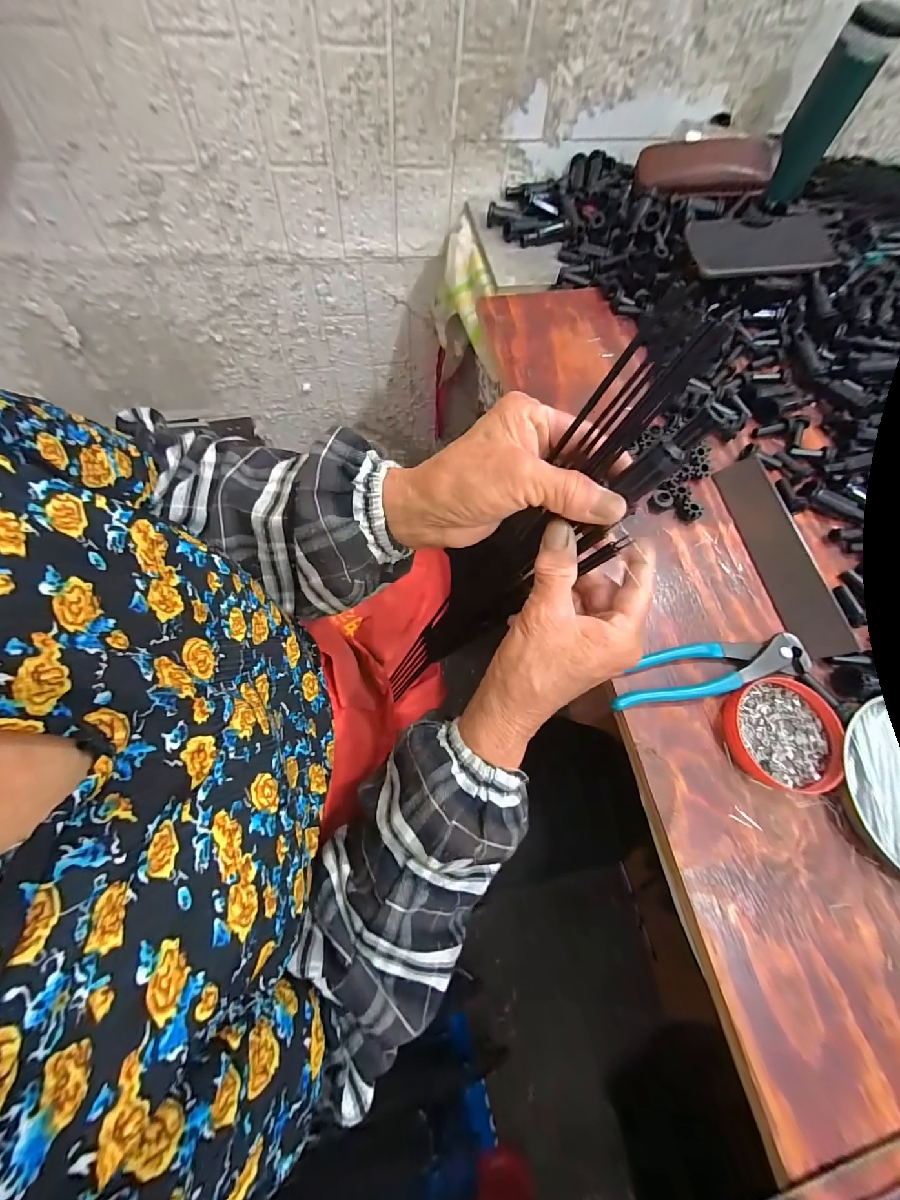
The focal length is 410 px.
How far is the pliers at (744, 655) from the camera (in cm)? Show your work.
Opposite edges: (612, 700), (811, 667)
Actual span across the view ≈ 15.8 cm
Span in pixels = √((811 - 612)² + (700 - 667)²) = 202 px
Depth = focal length × actual span / span in pixels = 410 × 15.8 / 202 = 32.1 cm
